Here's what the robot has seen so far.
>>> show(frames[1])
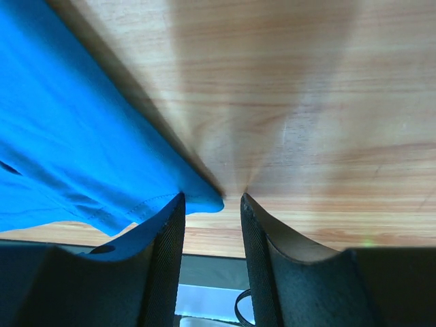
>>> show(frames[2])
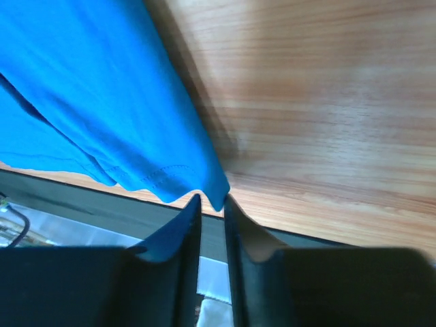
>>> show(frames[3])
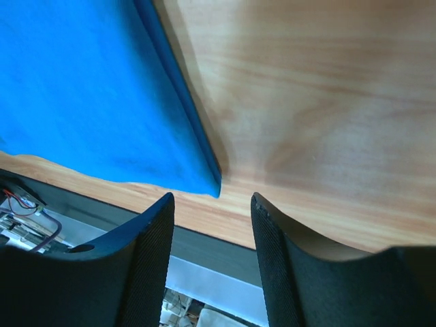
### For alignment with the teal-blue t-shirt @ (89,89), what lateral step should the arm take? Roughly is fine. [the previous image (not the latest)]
2 inches to the left

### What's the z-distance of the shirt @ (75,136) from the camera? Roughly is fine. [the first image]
5 inches

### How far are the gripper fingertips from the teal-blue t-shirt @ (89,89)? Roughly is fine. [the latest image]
3 inches

